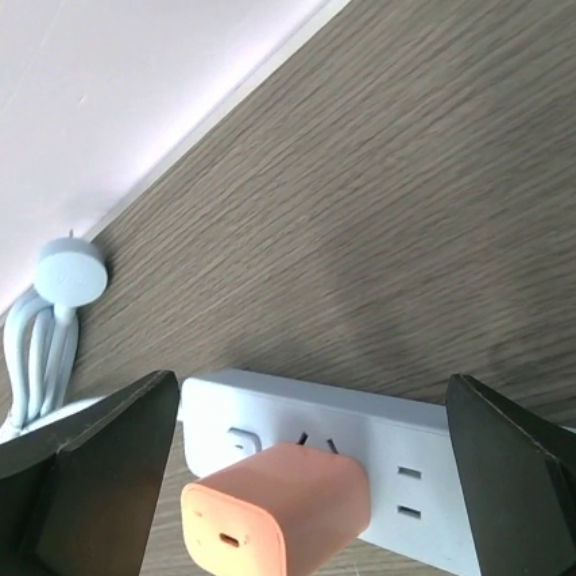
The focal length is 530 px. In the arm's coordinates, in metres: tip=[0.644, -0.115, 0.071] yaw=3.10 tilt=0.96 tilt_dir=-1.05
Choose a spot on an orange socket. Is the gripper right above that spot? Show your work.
Orange socket: at (269, 518)
Spot straight below the gripper: (399, 354)
Error right in the image: about 0.000 m
Error up in the image: about -0.034 m
Image right, in the arm's axes = (cos(yaw), sin(yaw)) = (cos(3.10), sin(3.10)) = (-0.999, 0.042)
Image up, in the arm's axes = (-sin(yaw), cos(yaw)) = (-0.042, -0.999)
Move = error right * image right + error up * image up = 0.000 * (-0.999, 0.042) + (-0.034) * (-0.042, -0.999) = (0.001, 0.034) m
Target = tip + move = (0.644, -0.115) + (0.001, 0.034) = (0.645, -0.081) m
Length of the move = sqrt(0.001^2 + 0.034^2) = 0.034 m
Lined up (within 0.02 m)? 0.034 >= 0.02, so no
